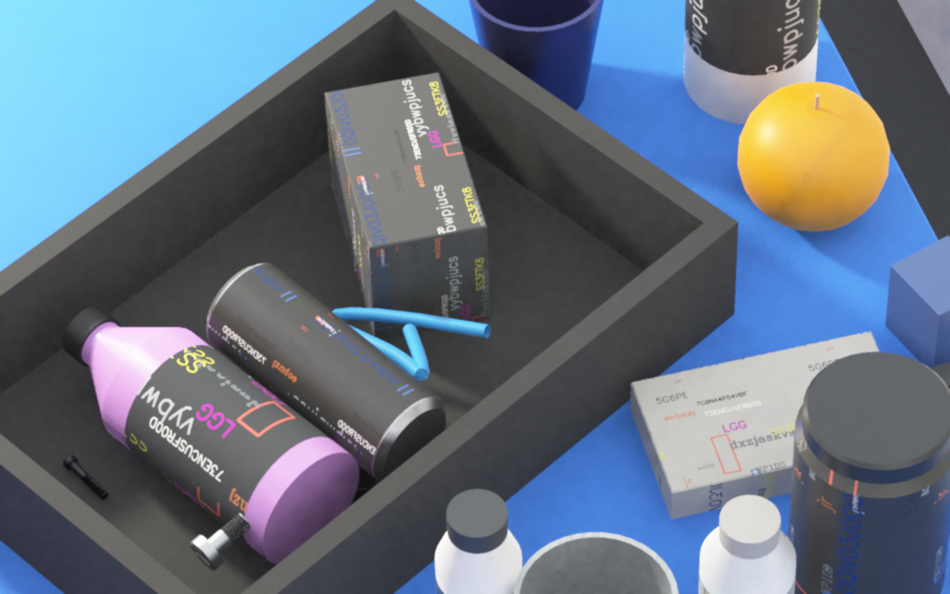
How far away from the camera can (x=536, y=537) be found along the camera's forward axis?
207.2 cm

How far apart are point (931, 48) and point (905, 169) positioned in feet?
0.401

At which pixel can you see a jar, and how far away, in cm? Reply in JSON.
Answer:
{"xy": [871, 478], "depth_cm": 193.0}

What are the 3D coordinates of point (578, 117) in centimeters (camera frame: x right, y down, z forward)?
(5.6, -9.8, 216.6)

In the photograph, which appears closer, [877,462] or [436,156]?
[877,462]

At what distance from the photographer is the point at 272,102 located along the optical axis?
218.3cm

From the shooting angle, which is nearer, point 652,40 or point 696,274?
point 696,274

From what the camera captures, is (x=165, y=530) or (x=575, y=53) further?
(x=575, y=53)

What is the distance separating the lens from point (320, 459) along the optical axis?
2.020m

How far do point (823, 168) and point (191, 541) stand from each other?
40.9 centimetres

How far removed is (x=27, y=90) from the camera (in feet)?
7.522

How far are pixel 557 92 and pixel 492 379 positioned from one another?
0.637 ft

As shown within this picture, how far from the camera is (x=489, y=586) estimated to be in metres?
1.947

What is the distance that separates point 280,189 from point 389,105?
10.0 cm

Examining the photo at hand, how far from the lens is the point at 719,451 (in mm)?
2077

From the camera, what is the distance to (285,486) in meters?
2.010

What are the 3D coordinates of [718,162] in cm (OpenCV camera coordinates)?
(13.7, -7.6, 224.4)

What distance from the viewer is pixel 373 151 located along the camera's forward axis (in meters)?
2.146
